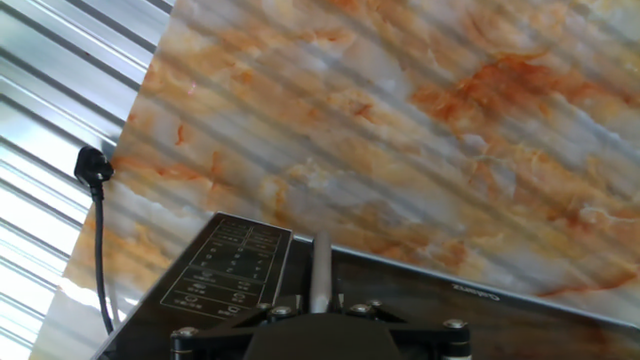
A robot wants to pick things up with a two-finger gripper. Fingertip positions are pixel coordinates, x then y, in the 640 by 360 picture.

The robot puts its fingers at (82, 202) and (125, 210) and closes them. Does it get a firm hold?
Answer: Yes

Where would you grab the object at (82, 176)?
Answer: [[91, 239], [116, 243]]

